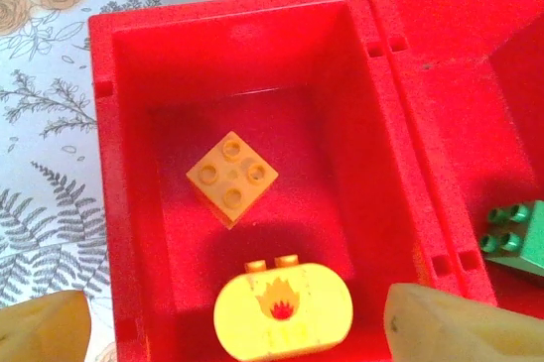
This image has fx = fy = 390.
Would a person carrying the orange square brick at (x=231, y=175) over to the green lego at (x=511, y=243) have to move it toward the right or the left side of the photo?
[A] left
[B] right
B
Does the distance from the fingertips to the red tray at (x=287, y=69), in a straight line, come to more than 100mm?
[A] No
[B] Yes
B
For the orange square brick at (x=231, y=175) to reach the red tray at (x=287, y=69), which vertical direction in the image does it need to move?
[A] up
[B] down
A
